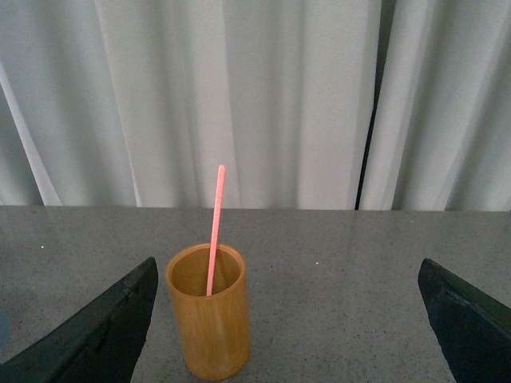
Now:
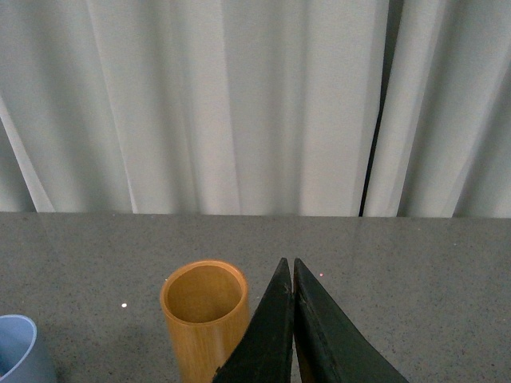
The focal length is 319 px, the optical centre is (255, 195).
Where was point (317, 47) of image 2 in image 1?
[313, 46]
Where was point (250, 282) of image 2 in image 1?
[249, 269]
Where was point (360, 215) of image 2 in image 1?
[356, 209]
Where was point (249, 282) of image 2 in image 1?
[249, 268]
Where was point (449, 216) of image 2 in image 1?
[442, 210]
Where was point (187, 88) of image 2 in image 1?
[189, 86]
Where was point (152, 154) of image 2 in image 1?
[156, 149]
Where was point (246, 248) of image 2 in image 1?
[245, 239]
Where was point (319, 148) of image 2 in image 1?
[316, 143]
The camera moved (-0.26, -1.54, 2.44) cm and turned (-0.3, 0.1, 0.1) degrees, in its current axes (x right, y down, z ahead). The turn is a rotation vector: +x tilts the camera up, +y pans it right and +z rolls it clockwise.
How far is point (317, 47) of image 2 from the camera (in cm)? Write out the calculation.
Match in image 1: (313, 46)
Lens distortion: small
Without the rotation = (313, 46) rotated by (0.3, -0.1, -0.1) degrees = (312, 44)
Shift in x = 312 - 317 = -5 px, too small to triangulate
Estimated depth: about 47.6 cm
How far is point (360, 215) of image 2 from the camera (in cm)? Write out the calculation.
Match in image 1: (356, 209)
Lens distortion: small
Without the rotation = (356, 209) rotated by (0.3, -0.1, -0.1) degrees = (355, 207)
Shift in y = 207 - 215 = -8 px, too small to triangulate
Estimated depth: about 65.5 cm
